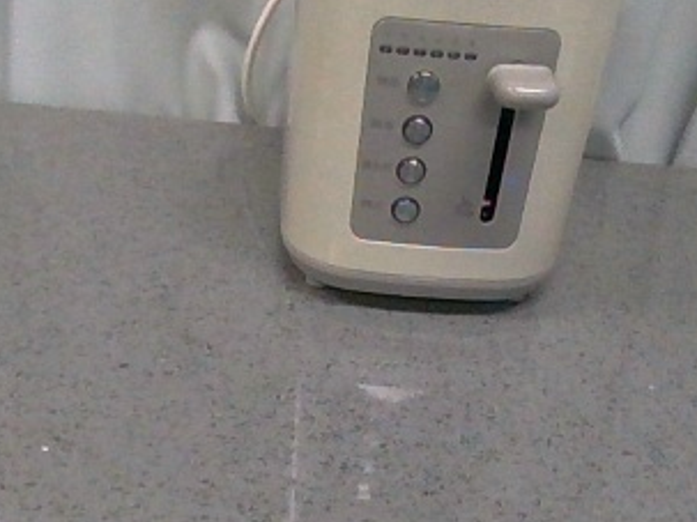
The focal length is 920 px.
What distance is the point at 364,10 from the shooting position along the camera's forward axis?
1.364 ft

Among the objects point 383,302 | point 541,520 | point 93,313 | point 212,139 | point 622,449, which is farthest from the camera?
point 212,139

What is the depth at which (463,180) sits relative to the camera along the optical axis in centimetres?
45.1

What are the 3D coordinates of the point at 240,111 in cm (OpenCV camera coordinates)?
(-8.6, -11.6, 72.7)

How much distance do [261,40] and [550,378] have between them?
36.3cm

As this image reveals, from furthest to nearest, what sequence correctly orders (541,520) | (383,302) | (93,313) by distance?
(383,302) → (93,313) → (541,520)

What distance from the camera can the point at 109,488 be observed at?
1.169 feet

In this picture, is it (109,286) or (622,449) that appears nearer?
(622,449)

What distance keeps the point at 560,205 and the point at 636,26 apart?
25.0cm

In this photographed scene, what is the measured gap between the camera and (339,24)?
0.42m

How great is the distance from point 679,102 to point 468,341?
333 mm

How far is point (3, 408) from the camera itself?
39.5 centimetres

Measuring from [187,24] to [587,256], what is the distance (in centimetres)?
34.4

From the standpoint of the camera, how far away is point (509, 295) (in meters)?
0.49

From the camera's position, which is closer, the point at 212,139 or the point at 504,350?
the point at 504,350

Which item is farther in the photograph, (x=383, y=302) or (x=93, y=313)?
(x=383, y=302)

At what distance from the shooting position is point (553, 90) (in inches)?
16.22

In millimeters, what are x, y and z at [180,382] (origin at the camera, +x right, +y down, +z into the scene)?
(-79, 57, 424)

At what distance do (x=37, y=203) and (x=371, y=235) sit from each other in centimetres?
23.9

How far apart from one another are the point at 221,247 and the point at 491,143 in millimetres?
183

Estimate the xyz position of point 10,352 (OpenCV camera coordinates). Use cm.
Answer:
(-16.4, 4.4, 43.2)

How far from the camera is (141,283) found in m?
0.50

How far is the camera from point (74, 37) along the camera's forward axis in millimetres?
702
